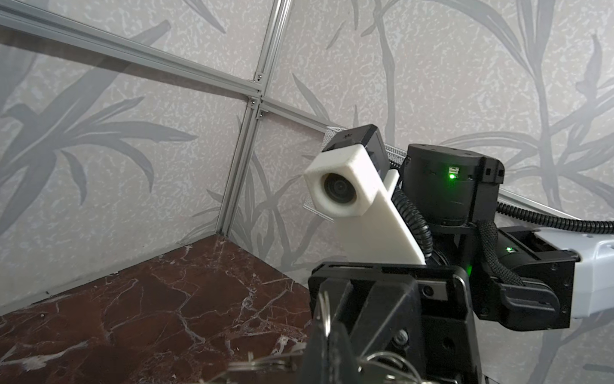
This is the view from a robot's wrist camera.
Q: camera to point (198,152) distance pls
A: Point (198,152) sits about 711 mm away.
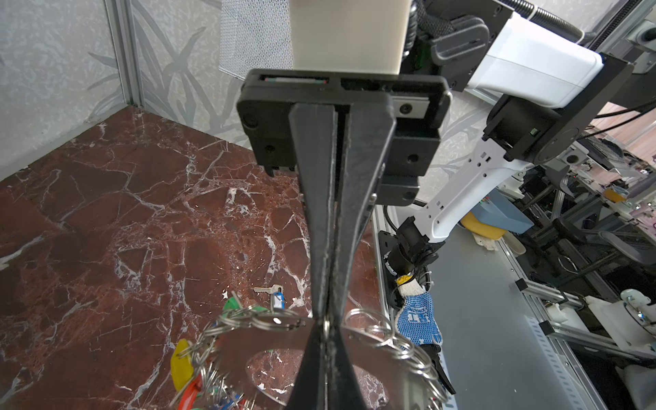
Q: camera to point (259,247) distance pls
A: Point (259,247) sits about 479 mm away.
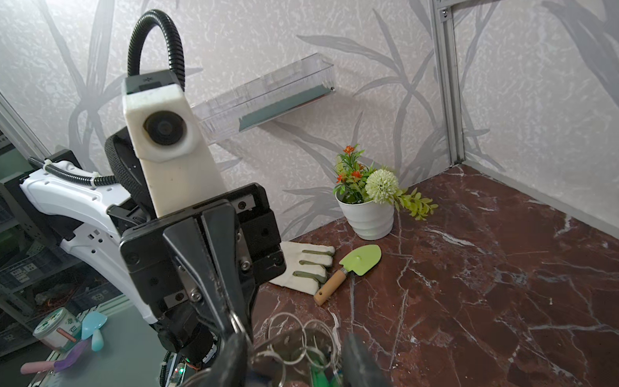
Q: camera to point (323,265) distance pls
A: Point (323,265) sits about 615 mm away.
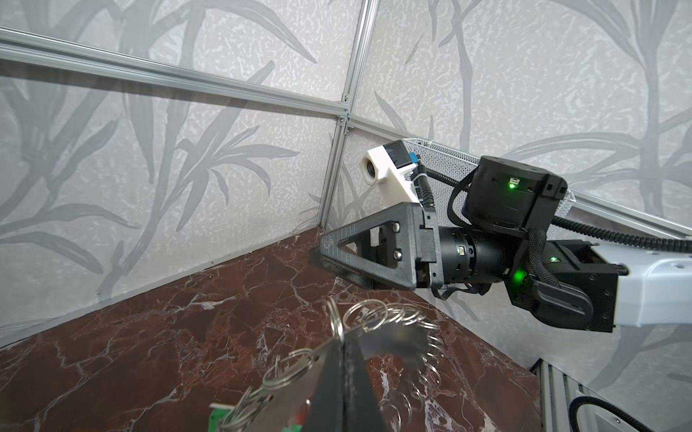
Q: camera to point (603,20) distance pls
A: Point (603,20) sits about 440 mm away.
